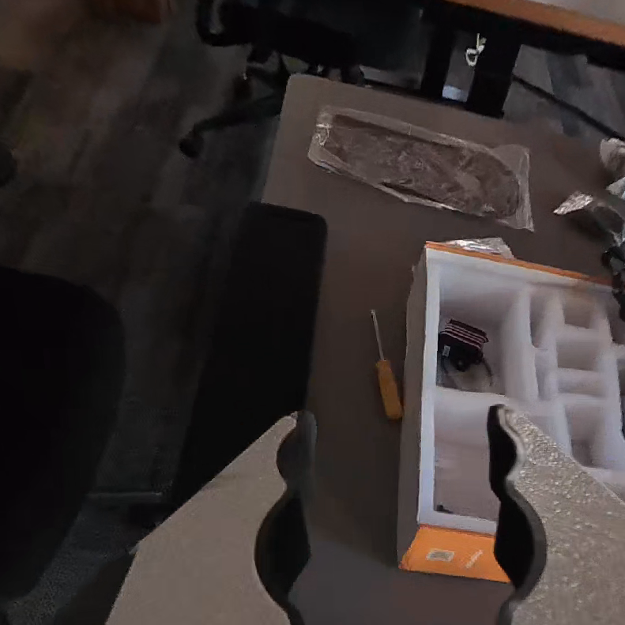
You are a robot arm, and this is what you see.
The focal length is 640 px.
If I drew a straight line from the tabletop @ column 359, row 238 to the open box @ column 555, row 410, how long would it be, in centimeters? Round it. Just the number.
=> 34
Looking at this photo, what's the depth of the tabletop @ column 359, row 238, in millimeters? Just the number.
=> 816
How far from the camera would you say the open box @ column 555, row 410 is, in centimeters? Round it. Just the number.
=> 57
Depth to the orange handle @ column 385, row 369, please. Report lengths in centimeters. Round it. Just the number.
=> 66
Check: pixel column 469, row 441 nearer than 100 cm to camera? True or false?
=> True
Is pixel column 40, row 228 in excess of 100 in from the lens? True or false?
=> False
